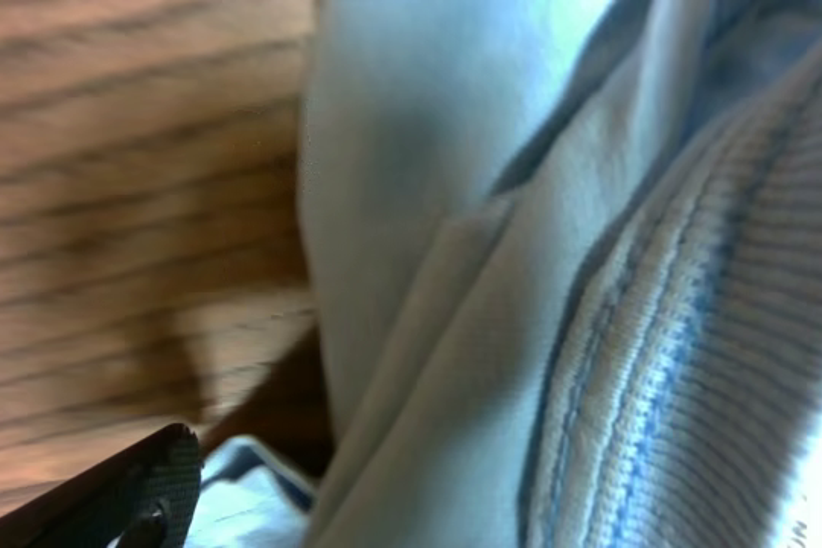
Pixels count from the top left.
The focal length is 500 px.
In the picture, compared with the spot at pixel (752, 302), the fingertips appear lower.
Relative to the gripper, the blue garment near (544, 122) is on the right.
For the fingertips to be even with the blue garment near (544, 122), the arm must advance 2.6 centimetres.
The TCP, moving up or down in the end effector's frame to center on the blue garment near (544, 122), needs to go 5.8 centimetres up.
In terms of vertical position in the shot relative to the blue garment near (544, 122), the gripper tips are further down.
